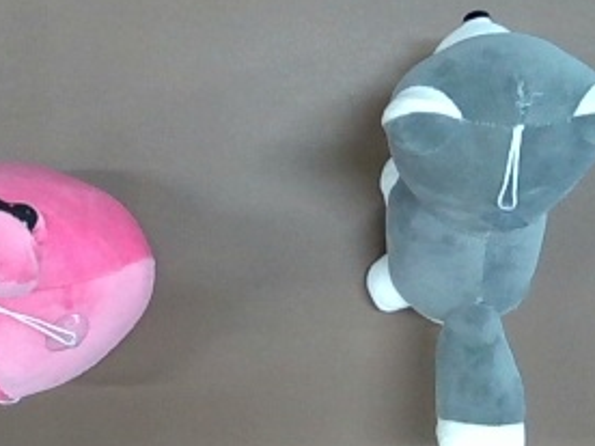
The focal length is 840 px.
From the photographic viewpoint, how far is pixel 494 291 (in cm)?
52.5

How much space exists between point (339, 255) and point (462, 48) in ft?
0.622

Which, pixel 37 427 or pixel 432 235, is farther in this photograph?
pixel 37 427

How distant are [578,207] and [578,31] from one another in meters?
0.125

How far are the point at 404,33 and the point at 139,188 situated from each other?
0.217 m

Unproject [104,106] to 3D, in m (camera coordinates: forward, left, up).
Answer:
(0.586, 0.137, 0.082)

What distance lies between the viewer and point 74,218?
0.474 m

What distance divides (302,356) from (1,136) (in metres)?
0.267

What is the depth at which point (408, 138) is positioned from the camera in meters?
0.447

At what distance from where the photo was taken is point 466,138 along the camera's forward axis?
0.448 metres

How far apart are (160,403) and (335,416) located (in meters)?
0.128

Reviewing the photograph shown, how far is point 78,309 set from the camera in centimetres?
47.1

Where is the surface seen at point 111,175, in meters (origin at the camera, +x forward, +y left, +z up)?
(0.589, 0.133, 0.034)

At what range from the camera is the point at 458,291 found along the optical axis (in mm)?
526

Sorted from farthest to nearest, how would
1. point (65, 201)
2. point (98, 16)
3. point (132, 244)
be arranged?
point (98, 16)
point (132, 244)
point (65, 201)

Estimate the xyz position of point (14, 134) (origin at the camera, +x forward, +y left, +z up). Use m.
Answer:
(0.582, 0.201, 0.063)

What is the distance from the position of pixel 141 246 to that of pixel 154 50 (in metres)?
0.148

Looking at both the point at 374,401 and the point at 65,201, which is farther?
the point at 374,401

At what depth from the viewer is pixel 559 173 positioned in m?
0.465

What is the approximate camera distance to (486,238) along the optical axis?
505 mm

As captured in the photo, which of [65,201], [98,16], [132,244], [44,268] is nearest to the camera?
[44,268]

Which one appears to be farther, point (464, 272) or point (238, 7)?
point (238, 7)

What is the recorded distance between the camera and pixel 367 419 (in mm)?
610
